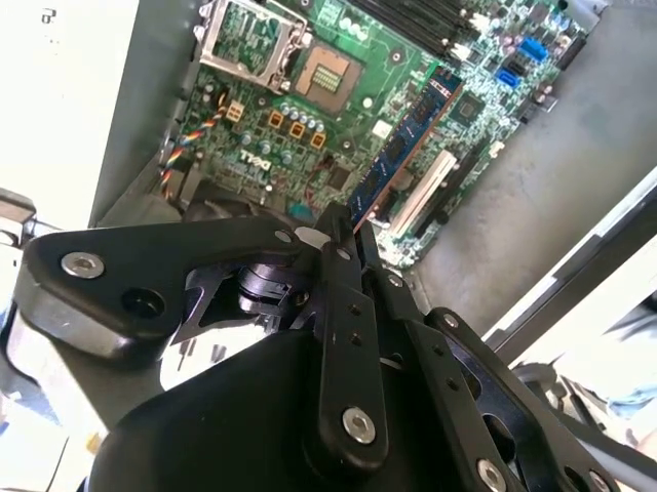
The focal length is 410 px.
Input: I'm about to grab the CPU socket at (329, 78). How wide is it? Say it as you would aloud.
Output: forty-one millimetres
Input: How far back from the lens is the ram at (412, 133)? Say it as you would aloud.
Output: one hundred forty-four millimetres
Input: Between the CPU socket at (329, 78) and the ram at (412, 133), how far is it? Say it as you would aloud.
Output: one hundred eighty-four millimetres
